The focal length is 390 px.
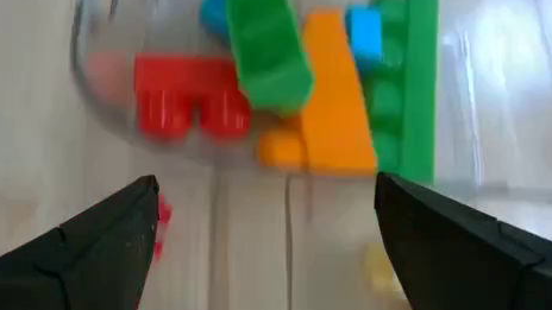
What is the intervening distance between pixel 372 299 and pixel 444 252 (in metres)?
0.170

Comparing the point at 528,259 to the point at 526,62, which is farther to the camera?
the point at 526,62

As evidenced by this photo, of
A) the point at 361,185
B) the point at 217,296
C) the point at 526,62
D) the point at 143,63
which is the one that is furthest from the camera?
the point at 526,62

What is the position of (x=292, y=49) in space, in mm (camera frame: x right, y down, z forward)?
(7, -48, 175)

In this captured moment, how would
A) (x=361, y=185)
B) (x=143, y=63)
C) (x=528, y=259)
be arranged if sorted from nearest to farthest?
(x=528, y=259) < (x=143, y=63) < (x=361, y=185)

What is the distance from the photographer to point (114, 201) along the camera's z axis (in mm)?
85

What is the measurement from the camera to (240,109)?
20.0 cm

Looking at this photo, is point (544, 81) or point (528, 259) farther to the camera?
point (544, 81)

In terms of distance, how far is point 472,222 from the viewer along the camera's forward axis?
0.080 m

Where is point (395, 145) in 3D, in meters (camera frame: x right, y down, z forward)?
(0.067, -0.006, 0.225)

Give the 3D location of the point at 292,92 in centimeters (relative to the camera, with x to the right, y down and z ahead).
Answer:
(0.7, -3.1, 19.0)

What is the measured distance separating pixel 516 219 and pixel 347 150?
15.1 cm

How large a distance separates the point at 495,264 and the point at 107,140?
0.188 metres

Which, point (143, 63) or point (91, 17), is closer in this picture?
point (143, 63)

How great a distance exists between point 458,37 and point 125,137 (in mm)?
249

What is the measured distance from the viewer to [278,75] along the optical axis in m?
0.180

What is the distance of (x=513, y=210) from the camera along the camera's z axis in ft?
0.926

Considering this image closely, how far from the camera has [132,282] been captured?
0.276 feet

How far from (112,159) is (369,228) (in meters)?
0.156

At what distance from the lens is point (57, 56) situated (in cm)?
20.3

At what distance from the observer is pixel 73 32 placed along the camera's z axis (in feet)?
0.683

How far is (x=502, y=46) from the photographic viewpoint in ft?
1.012

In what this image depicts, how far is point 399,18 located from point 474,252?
7.83 inches
